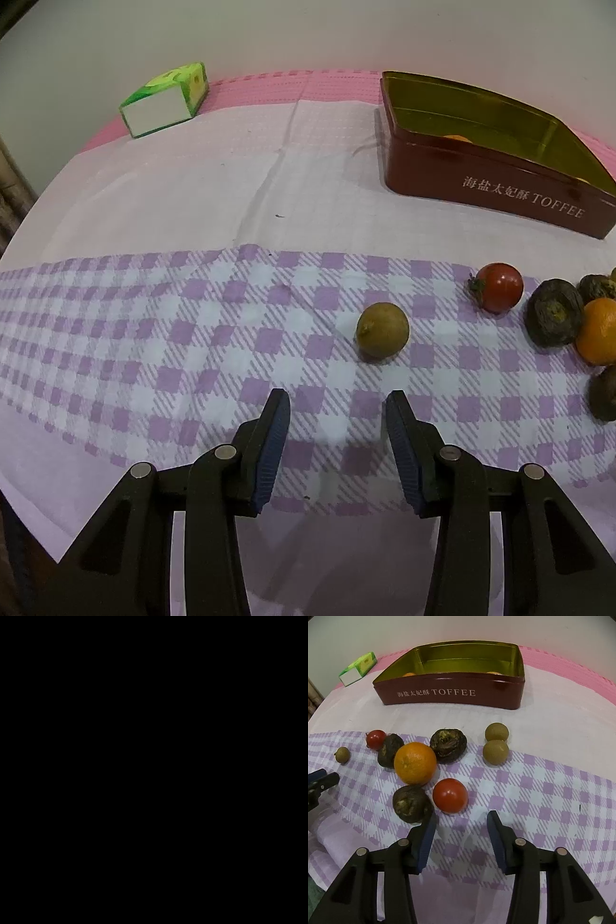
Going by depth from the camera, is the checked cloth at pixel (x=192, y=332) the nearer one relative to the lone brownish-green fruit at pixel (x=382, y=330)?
Nope
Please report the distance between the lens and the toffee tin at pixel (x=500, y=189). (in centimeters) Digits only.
16.5
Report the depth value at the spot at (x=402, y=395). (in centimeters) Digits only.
10.7
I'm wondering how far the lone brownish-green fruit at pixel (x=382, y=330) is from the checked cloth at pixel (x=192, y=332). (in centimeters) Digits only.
9.9
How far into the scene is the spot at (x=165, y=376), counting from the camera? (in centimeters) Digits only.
13.8
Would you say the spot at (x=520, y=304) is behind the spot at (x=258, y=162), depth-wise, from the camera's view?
Nope
